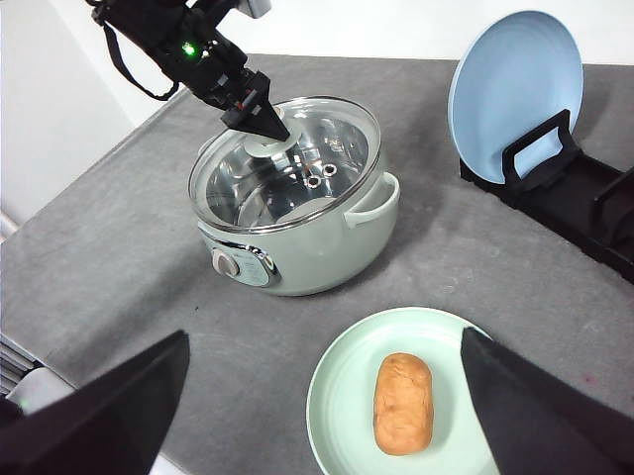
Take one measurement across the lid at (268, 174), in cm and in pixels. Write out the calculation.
True size ~ 23.4 cm
Endpoints: (195, 210), (376, 122)
Apparent size = sqrt((376 - 195)**2 + (210 - 122)**2) = 201 px
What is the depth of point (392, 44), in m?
0.887
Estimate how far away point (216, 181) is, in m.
0.560
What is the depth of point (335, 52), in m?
0.973
